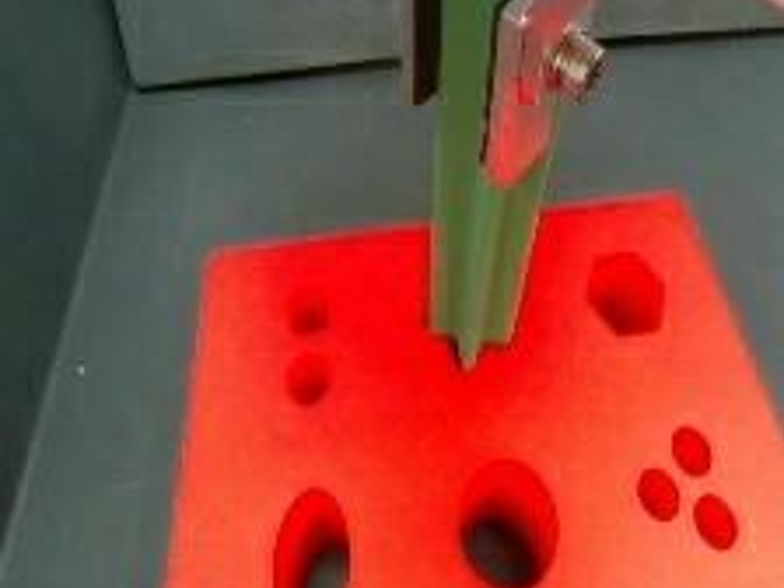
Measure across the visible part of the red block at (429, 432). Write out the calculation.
Real span ≈ 23.0 cm
Edges: (187, 432), (782, 432)
Apparent span = 782 - 187 = 595 px
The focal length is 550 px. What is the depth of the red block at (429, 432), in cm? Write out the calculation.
Distance from the camera = focal length × real span / apparent span = 550 × 23.0 / 595 = 21.3 cm
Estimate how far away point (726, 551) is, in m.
0.19
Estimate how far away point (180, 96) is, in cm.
39.0
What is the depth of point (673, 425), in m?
0.21
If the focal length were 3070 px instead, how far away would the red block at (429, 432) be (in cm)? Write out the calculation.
Distance from the camera = focal length × real span / apparent span = 3070 × 23.0 / 595 = 118.7 cm
